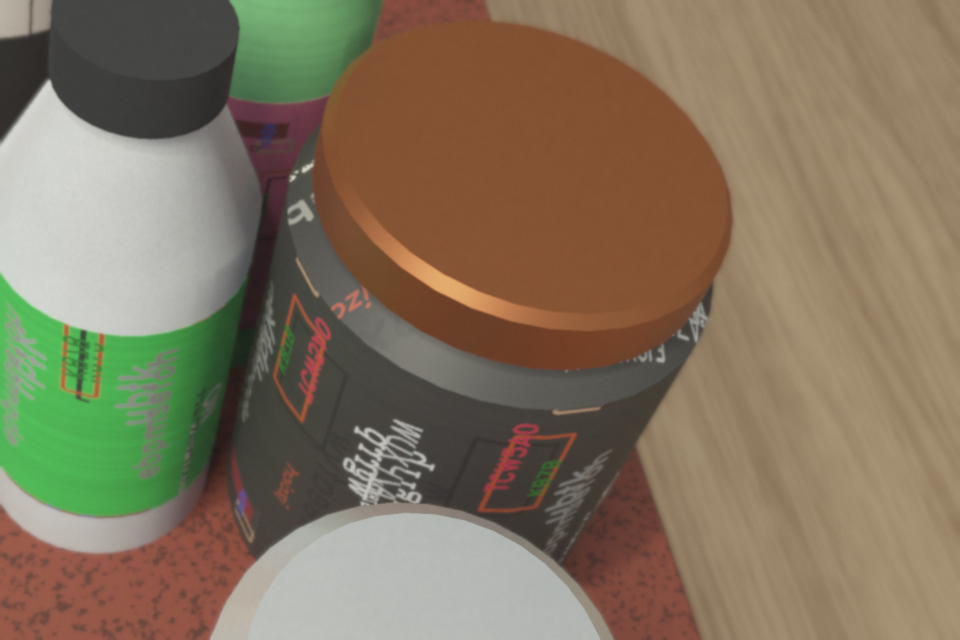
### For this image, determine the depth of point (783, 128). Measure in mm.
1556

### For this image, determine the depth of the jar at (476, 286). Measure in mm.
234

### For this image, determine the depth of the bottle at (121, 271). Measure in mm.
245

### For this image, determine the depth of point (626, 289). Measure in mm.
242

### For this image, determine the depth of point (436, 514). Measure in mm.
183

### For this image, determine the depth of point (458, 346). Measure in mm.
241

